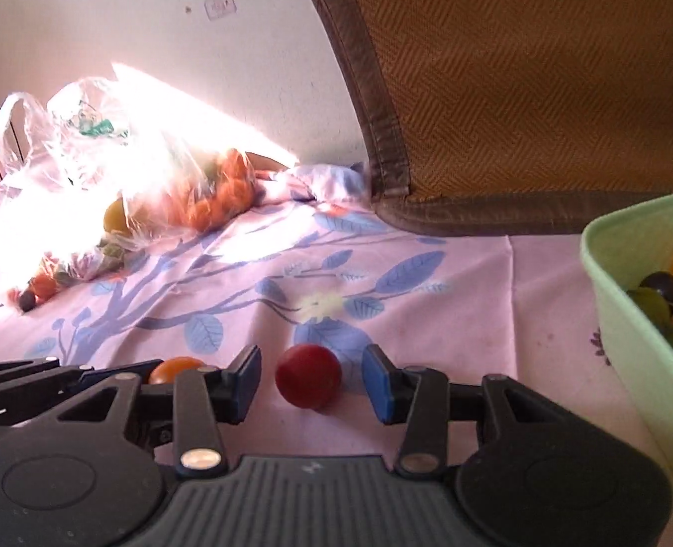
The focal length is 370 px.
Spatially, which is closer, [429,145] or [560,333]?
[560,333]

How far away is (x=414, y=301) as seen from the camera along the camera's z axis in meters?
0.20

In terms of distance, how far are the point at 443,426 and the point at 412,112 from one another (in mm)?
291

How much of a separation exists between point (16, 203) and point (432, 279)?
1.520 ft

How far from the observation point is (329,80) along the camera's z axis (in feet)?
1.03

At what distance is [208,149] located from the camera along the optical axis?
0.38 m

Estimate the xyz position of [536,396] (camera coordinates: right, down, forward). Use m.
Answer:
(0.049, 0.030, 0.077)

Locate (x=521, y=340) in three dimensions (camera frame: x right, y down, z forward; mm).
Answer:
(90, 32, 162)

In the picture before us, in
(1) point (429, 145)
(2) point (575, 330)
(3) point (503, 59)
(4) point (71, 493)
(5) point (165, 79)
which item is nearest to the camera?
(4) point (71, 493)

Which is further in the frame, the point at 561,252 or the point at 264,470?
the point at 561,252

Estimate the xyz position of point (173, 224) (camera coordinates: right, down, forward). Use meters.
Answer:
(-0.163, -0.049, 0.345)

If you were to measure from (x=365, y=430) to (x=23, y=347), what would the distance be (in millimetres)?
314

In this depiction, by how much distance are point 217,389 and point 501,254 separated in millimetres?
188

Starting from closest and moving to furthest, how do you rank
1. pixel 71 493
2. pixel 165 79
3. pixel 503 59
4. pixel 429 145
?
pixel 71 493, pixel 503 59, pixel 429 145, pixel 165 79

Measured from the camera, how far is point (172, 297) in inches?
10.08

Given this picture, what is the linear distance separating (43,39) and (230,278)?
491mm

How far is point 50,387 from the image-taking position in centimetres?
13.1

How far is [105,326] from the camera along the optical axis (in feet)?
0.80

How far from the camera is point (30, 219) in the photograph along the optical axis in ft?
1.07

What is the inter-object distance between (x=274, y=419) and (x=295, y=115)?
0.29 m

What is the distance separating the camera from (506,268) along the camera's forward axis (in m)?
0.21

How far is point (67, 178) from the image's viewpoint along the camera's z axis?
325 millimetres

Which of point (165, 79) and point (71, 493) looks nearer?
point (71, 493)
